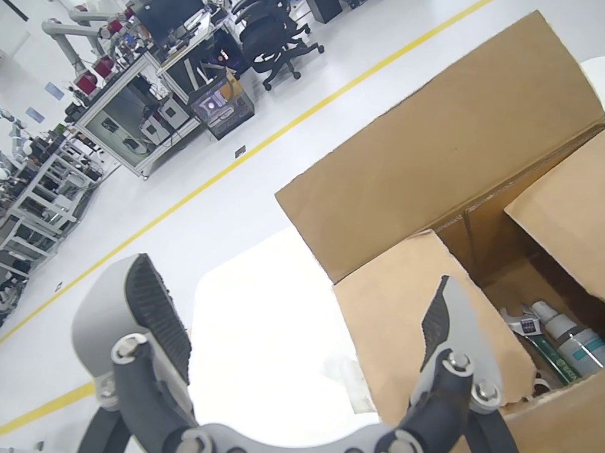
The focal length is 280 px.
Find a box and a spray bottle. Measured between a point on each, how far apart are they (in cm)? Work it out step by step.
Box: at (500, 178), depth ≈ 28.0 cm
Spray bottle: at (581, 346), depth ≈ 27.7 cm
Offset across the image ≈ 19.8 cm
Depth offset = 28.0 - 27.7 = 0.3 cm
Straight-line distance = sqrt(offset across the image^2 + depth offset^2) = sqrt(19.8^2 + 0.3^2) = 19.8 cm
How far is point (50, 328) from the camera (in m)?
2.686
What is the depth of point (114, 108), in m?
2.928
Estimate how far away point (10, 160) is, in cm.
370.2
